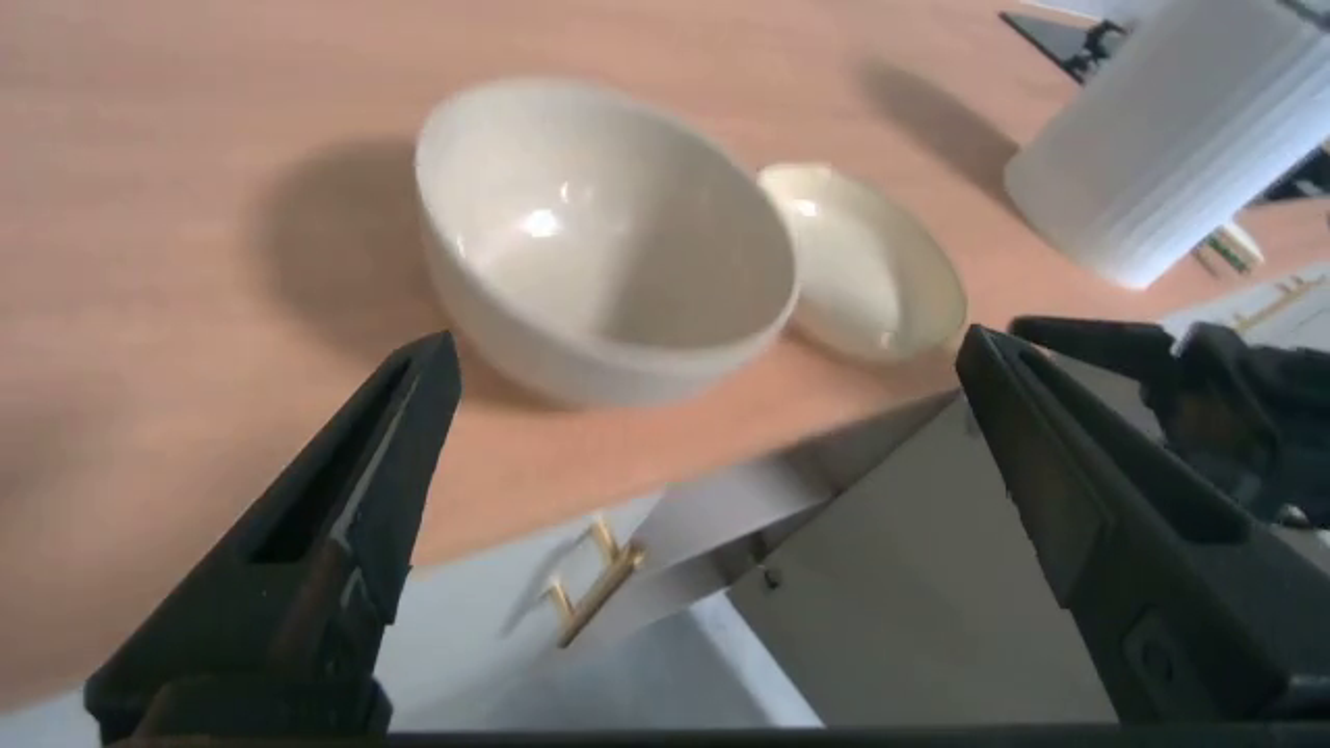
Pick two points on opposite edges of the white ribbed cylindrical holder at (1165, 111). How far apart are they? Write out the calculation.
Real span ≈ 14.0 cm
Edge pixels: (1118, 54), (1243, 205)
Apparent span = √((1243 − 1118)² + (205 − 54)²) = 196 px
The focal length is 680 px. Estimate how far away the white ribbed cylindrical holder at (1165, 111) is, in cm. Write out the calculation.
Depth = focal length × real span ÷ apparent span = 680 × 14.0 ÷ 196 = 48.6 cm
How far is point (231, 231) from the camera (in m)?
0.241
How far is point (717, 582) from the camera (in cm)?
96.4
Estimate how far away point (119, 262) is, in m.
0.217
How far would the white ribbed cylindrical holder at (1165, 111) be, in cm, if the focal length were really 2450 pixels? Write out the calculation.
Depth = focal length × real span ÷ apparent span = 2450 × 14.0 ÷ 196 = 175.0 cm
